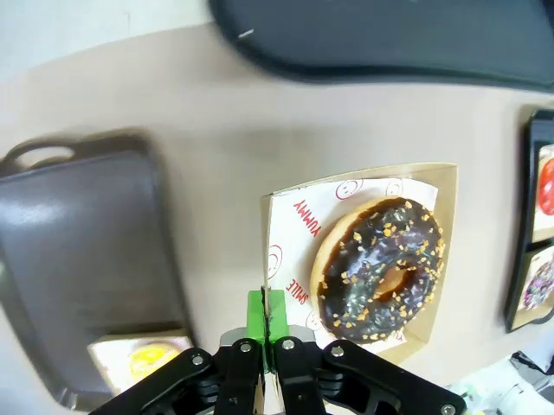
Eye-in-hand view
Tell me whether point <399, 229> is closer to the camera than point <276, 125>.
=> Yes
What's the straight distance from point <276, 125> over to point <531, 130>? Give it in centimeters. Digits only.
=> 36.0
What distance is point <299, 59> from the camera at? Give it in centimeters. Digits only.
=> 29.7
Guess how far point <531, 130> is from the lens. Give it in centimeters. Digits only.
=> 32.5
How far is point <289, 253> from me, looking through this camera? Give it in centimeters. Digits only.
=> 15.7
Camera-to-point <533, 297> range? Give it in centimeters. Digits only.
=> 38.9
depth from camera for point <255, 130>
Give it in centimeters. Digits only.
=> 31.0
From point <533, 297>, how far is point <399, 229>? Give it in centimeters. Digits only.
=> 46.2
